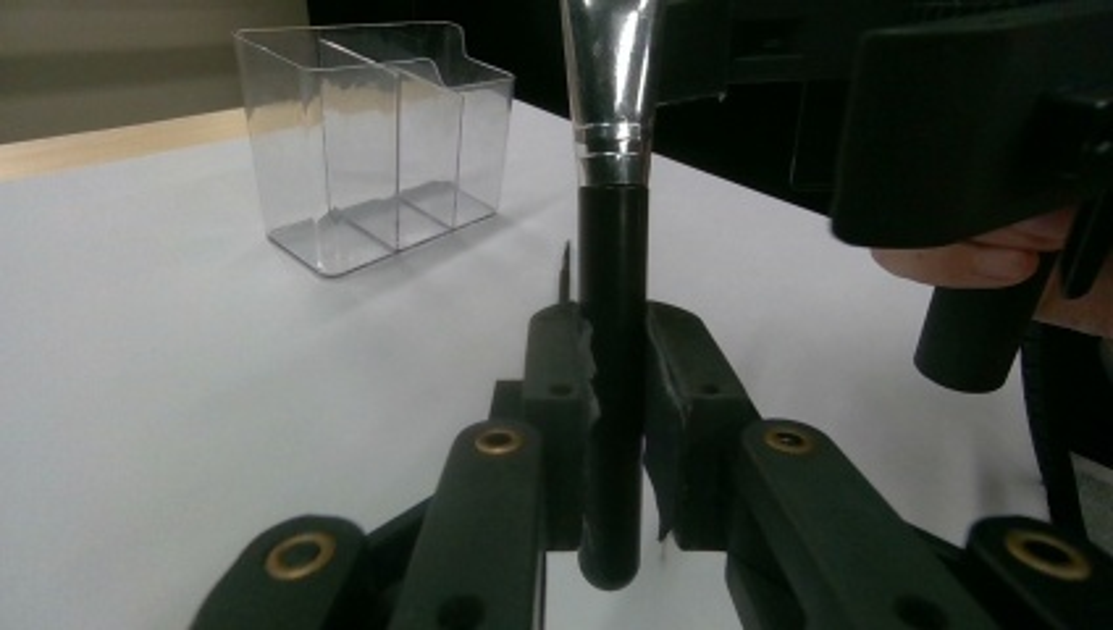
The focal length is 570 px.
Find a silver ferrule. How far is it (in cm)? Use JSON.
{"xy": [612, 30], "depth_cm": 8.0}
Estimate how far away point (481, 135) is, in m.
0.31
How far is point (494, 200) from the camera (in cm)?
35.0
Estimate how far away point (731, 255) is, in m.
0.37
